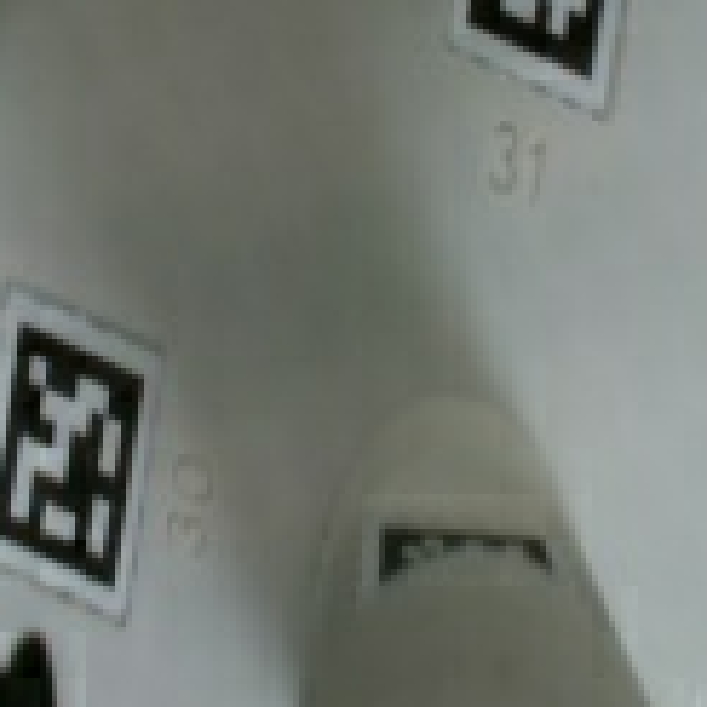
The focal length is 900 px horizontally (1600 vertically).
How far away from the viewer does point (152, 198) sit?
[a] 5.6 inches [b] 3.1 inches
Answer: a
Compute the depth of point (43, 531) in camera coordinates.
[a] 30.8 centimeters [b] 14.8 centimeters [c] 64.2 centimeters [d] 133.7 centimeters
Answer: b
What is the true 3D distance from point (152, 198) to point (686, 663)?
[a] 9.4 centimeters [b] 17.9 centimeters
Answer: a
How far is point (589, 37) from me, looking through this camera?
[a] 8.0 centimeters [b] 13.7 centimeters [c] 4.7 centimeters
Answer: b
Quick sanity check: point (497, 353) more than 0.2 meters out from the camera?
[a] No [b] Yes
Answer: a
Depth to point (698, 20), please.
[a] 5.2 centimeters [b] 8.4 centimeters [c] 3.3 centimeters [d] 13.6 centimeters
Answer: d
